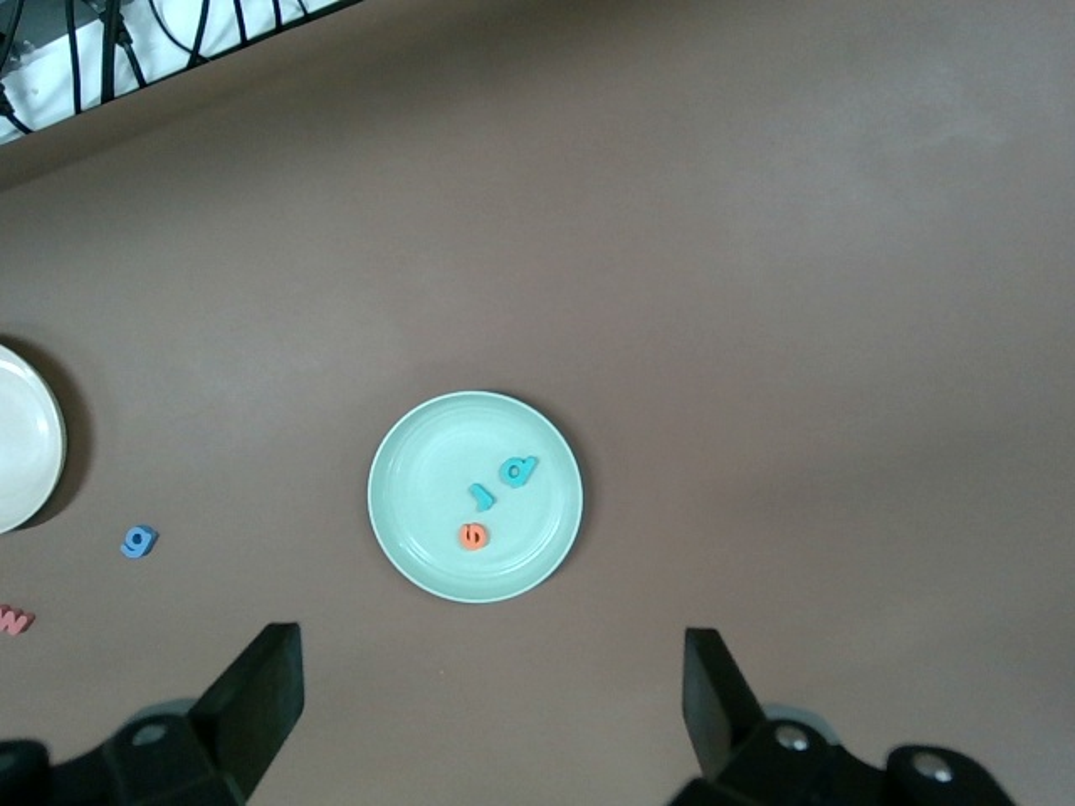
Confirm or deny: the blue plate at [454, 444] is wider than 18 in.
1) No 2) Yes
1
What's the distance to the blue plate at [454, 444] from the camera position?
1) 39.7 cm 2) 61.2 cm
2
